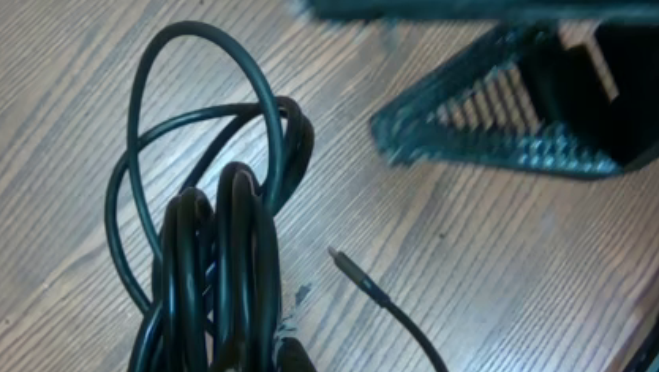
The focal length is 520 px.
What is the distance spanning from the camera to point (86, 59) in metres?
0.392

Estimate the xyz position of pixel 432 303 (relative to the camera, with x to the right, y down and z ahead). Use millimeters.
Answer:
(77, 89, 402)

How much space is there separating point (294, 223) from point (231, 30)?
0.547ft

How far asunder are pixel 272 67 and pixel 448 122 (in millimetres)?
256

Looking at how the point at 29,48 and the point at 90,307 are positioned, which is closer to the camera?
the point at 90,307

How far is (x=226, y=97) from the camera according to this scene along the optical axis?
405mm

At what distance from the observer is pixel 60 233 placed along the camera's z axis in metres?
0.367

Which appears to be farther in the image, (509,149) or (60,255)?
(60,255)

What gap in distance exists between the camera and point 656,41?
0.440 ft

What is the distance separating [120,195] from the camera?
14.92 inches

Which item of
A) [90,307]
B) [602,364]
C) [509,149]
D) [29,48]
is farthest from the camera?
[602,364]

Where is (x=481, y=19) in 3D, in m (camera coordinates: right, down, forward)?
(0.025, -0.028, 0.089)

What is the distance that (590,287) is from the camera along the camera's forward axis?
1.388 ft

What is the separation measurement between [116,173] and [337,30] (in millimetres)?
213

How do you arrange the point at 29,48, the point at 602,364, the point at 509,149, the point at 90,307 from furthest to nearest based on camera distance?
the point at 602,364
the point at 29,48
the point at 90,307
the point at 509,149

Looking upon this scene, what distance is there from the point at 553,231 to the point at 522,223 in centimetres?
2.6

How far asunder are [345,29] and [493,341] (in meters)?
0.272

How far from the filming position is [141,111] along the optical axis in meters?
0.392

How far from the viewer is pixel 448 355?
0.397 metres

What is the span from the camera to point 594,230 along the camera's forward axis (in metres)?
0.432

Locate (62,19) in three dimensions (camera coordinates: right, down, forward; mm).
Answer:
(-218, -136, 395)

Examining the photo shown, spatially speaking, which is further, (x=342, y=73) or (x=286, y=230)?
(x=342, y=73)

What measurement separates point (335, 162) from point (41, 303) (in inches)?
9.65
